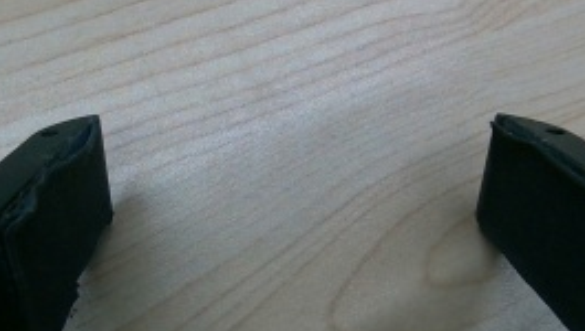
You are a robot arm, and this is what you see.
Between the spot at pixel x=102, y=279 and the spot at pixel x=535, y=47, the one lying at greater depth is the spot at pixel x=535, y=47.
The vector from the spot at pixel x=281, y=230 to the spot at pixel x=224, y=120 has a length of 1.1 inches.
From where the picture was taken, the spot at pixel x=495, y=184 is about 3.6 inches away.
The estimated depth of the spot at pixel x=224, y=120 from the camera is 4.3 inches.
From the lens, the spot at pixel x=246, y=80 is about 4.5 inches away.
